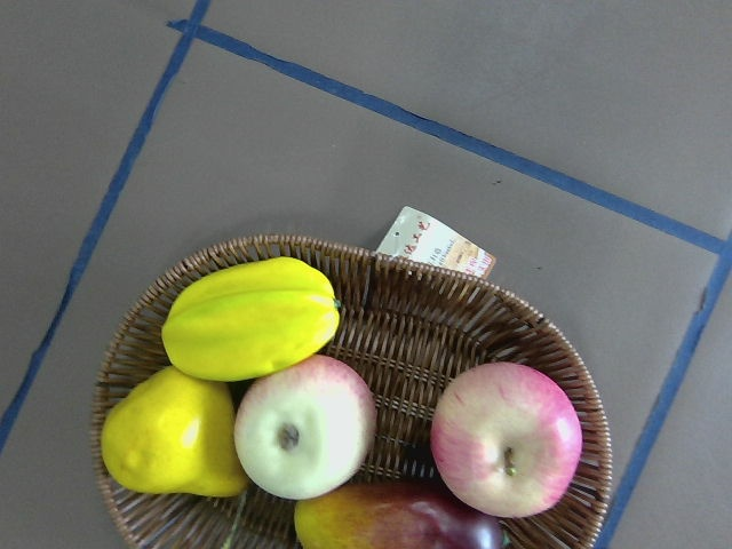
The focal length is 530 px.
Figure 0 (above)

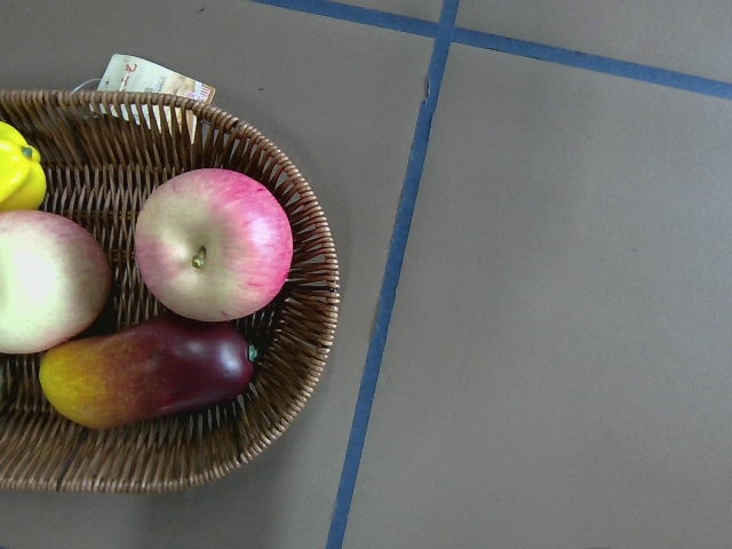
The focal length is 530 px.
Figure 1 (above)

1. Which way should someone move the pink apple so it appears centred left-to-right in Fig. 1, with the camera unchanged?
right
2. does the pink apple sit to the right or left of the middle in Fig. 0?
right
